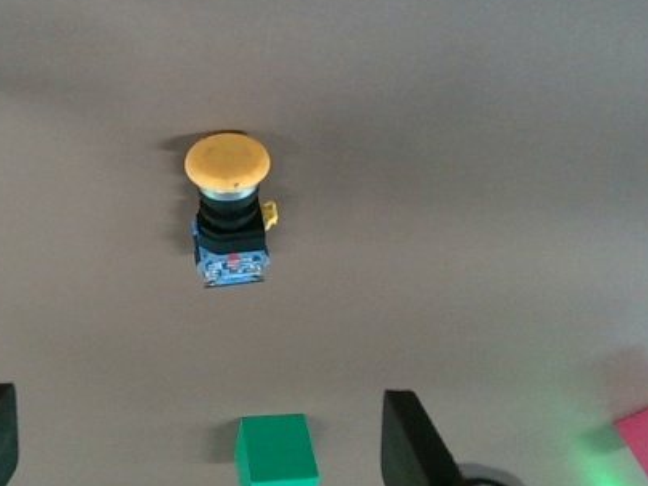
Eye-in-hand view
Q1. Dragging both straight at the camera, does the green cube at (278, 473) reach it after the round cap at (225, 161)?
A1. yes

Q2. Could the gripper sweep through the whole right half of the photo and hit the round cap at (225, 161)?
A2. no

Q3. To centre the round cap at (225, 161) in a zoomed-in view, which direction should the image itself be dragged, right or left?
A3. right

